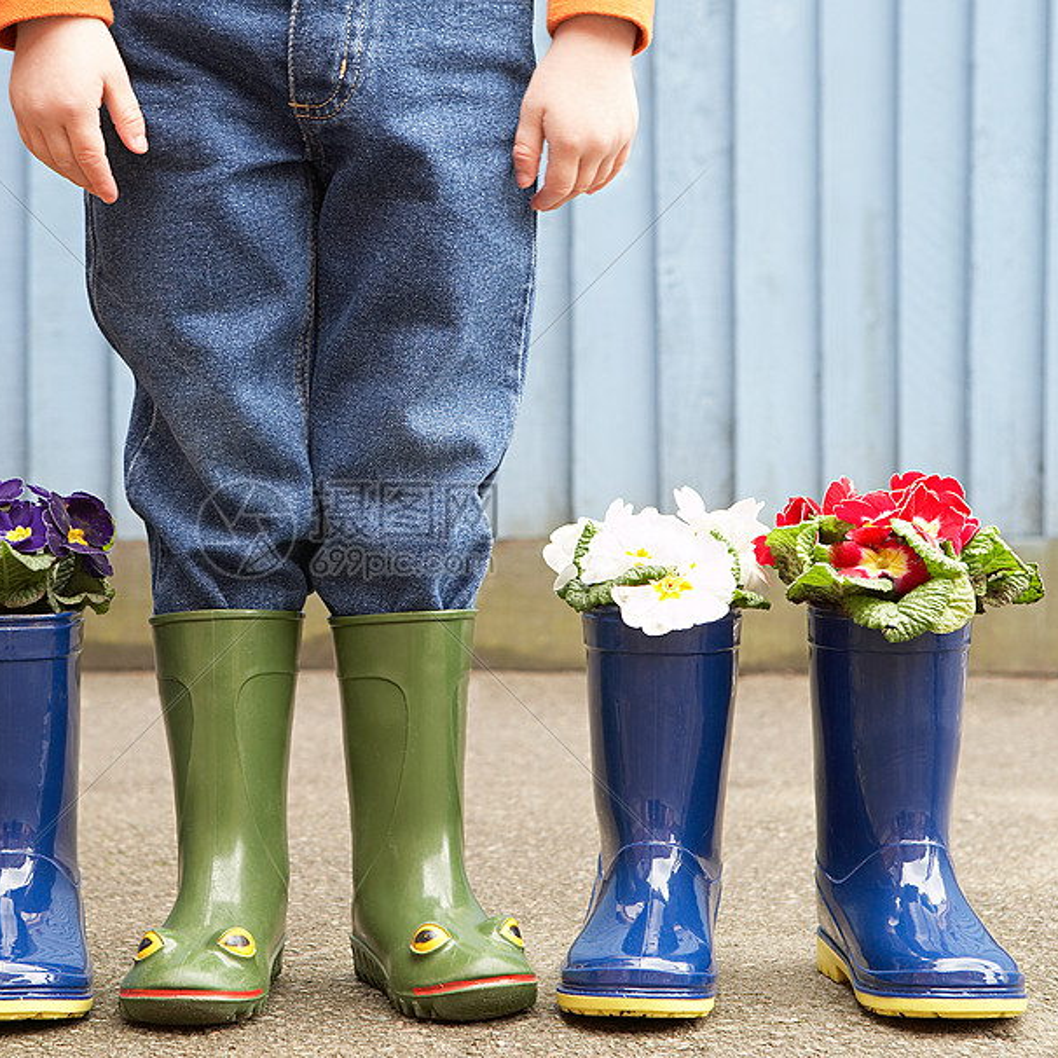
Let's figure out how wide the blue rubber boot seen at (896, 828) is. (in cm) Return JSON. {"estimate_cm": 7.2}
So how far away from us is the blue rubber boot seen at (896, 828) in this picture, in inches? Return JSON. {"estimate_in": 45.8}
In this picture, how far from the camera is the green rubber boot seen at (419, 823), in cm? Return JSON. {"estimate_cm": 118.2}
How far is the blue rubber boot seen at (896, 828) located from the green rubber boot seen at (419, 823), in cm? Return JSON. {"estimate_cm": 26.5}
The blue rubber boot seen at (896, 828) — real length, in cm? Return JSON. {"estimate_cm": 21.8}
